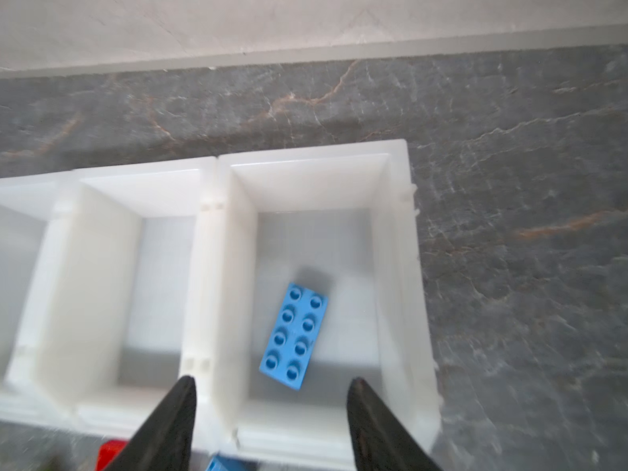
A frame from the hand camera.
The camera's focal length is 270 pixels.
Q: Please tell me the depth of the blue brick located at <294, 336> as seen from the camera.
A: Roughly 0.20 metres.
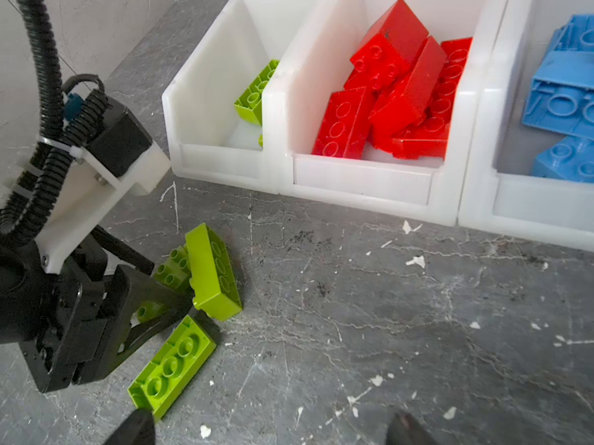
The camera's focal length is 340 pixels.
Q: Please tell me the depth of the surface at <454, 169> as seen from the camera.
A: Roughly 0.19 metres.
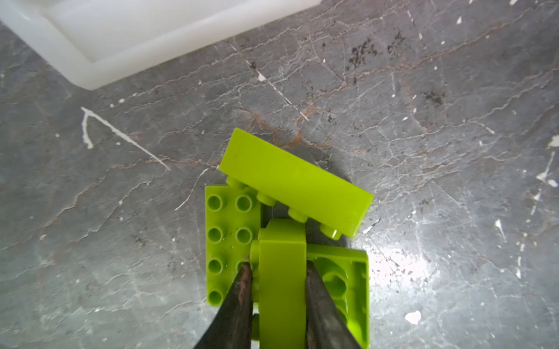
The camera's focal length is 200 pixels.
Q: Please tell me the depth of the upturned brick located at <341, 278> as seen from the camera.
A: Roughly 0.10 metres.
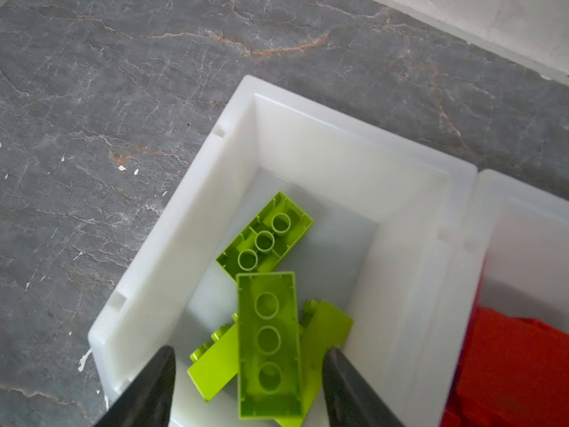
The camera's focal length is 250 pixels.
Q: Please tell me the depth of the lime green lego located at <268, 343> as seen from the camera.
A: Roughly 0.13 metres.
